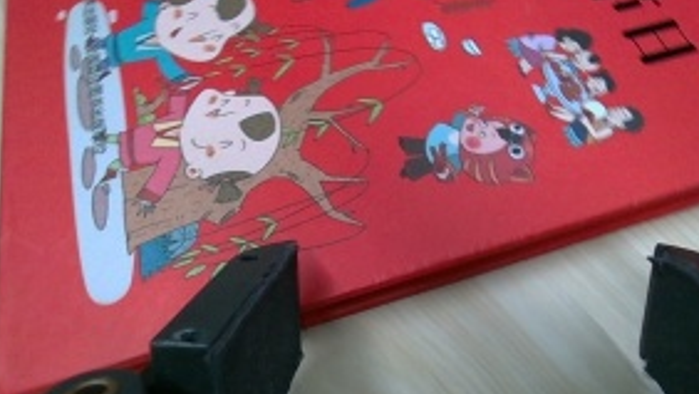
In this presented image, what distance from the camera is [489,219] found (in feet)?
0.303

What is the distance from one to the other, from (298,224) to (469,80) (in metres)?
0.047

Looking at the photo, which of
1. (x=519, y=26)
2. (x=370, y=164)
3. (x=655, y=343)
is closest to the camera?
(x=655, y=343)

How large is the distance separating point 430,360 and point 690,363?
48mm

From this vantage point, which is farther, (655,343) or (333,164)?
(333,164)

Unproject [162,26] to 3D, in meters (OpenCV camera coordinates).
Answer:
(-0.043, -0.039, 0.134)

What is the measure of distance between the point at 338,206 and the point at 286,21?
0.183 ft

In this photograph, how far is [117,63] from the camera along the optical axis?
12.7 centimetres

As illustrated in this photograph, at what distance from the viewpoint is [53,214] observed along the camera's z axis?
0.343 ft

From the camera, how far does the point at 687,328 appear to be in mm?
71

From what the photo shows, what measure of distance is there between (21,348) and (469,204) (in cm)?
7.7

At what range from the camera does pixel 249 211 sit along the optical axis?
0.099m

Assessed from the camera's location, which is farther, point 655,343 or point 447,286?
point 447,286

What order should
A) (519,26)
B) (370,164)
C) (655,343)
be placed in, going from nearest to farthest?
(655,343), (370,164), (519,26)

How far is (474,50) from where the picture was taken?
4.61 inches

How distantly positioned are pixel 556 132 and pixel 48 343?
0.312ft

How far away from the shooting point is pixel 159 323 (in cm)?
9.0

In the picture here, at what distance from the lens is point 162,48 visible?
128 millimetres

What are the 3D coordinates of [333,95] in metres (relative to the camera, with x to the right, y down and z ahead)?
(-0.003, -0.020, 0.112)

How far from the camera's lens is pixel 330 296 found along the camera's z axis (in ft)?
0.292

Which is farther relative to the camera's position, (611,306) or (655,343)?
(611,306)

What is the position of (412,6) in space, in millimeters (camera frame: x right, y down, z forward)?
(15, -45, 130)

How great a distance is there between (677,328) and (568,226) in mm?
25
